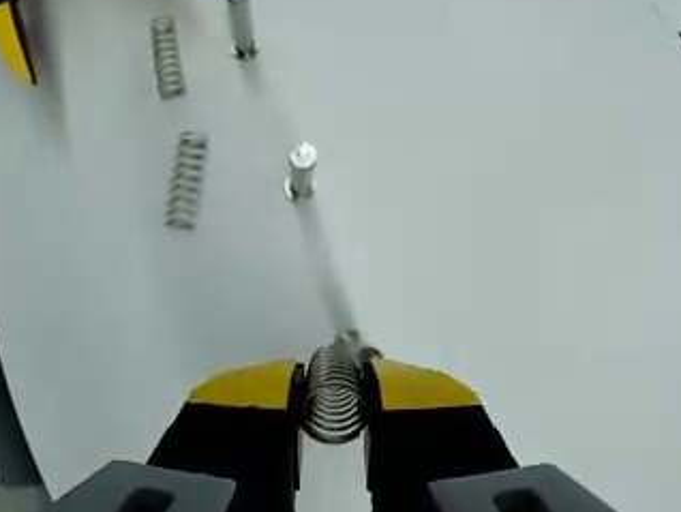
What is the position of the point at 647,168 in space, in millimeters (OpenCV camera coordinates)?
(227, -52, 274)

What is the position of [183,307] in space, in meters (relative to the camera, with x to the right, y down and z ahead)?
(-0.082, 0.029, 0.229)

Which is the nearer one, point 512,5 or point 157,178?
point 157,178

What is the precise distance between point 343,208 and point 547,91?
0.539 feet

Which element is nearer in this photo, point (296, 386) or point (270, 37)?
point (296, 386)

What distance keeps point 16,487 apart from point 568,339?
35.4 cm

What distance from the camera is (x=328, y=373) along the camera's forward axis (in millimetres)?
125

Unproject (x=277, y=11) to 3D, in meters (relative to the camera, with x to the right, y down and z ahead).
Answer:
(-0.039, -0.154, 0.255)

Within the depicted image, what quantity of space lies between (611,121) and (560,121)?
4.9 cm

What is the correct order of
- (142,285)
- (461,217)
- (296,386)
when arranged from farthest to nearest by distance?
(461,217)
(142,285)
(296,386)

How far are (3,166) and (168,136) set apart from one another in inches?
4.57

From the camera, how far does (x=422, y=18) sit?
266 mm

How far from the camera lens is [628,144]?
274 millimetres

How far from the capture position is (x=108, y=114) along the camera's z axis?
9.28 inches

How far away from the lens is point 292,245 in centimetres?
24.0

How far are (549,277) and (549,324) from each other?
2.8cm

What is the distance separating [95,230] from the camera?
8.99 inches

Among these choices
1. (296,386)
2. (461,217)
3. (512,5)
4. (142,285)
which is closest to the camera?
(296,386)

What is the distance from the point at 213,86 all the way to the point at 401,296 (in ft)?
0.53

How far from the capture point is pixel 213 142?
24.1cm

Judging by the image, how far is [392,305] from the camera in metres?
0.24

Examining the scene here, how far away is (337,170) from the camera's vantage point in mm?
247
